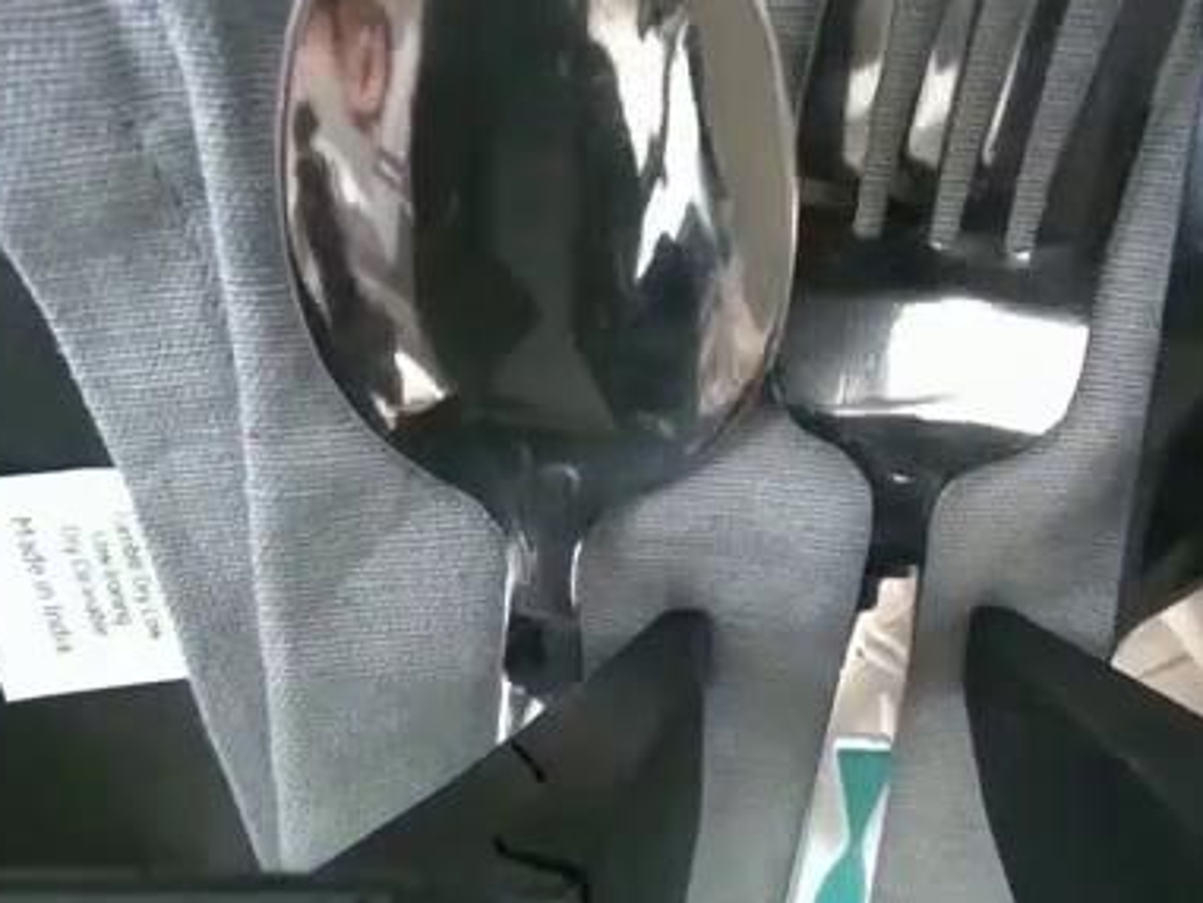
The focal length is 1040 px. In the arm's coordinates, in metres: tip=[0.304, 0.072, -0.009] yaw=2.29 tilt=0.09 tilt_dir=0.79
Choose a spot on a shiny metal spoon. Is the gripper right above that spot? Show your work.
Shiny metal spoon: at (544, 181)
Where the gripper would land: (857, 658)
Offset right in the picture ≈ -0.029 m
Offset up in the picture ≈ 0.049 m
Picture right, in the arm's axes = (cos(yaw), sin(yaw)) = (cos(2.29), sin(2.29)) = (-0.659, 0.752)
Picture up, in the arm's axes = (-sin(yaw), cos(yaw)) = (-0.752, -0.659)
Move = offset right · picture right + offset up · picture up = -0.029 · (-0.659, 0.752) + 0.049 · (-0.752, -0.659) = (-0.018, -0.054) m
Target = tip + move = (0.304, 0.072) + (-0.018, -0.054) = (0.286, 0.018) m
Length of the move = √((-0.018)² + (-0.054)²) = 0.057 m
Lined up (within 0.02 m)? 0.057 ≥ 0.02, so no
